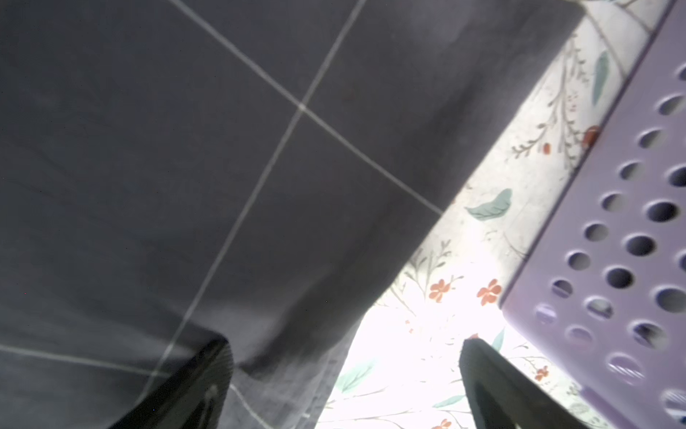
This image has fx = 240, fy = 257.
Comparing the spot at pixel [158, 337] and the spot at pixel [575, 290], the more distant object is the spot at pixel [575, 290].
The spot at pixel [415, 125] sits 9 cm from the camera.
Measured in 3D, the distance from the spot at pixel [575, 290] to the spot at pixel [127, 370] is 19 cm.
